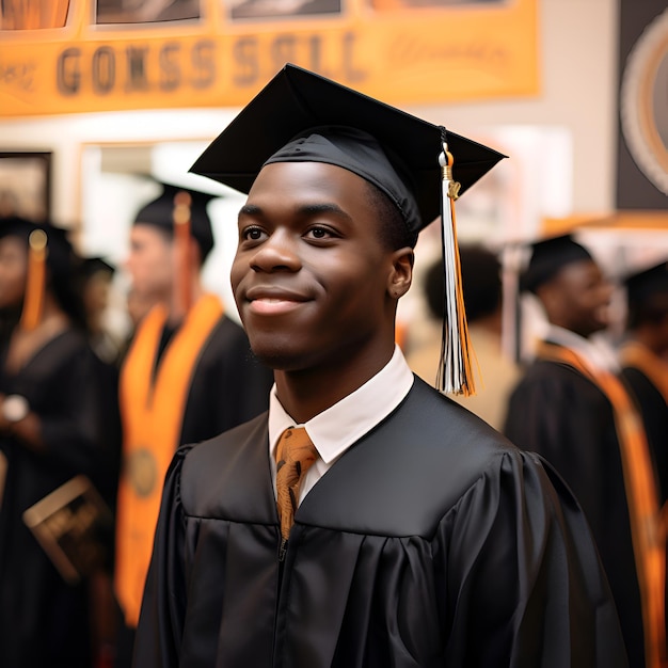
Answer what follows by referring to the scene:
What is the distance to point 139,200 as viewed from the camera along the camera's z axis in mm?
3258

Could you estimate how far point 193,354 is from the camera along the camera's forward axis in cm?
319

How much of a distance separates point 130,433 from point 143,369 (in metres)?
0.25

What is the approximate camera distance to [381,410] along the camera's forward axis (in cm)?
143

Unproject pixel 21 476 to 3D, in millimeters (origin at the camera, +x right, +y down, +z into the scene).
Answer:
(-1206, 551, 3262)

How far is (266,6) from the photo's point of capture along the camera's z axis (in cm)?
307

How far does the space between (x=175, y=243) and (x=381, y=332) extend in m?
1.94

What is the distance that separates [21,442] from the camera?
3.27m

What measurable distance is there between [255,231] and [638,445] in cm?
222

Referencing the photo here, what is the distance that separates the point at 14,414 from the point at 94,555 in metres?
0.63

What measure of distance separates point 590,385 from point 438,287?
68 cm

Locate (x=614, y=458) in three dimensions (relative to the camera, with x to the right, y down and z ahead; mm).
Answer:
(1027, 456, 3094)

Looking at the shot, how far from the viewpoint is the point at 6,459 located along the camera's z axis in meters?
3.26

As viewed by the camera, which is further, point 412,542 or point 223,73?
point 223,73

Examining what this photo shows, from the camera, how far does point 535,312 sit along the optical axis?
126 inches

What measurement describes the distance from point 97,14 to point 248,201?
1982 mm

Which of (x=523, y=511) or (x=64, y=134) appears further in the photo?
(x=64, y=134)

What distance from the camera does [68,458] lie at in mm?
3273

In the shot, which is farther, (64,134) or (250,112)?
(64,134)

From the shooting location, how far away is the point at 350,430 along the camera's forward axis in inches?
55.7

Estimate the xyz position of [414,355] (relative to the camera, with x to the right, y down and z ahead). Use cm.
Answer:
(30, 8, 314)
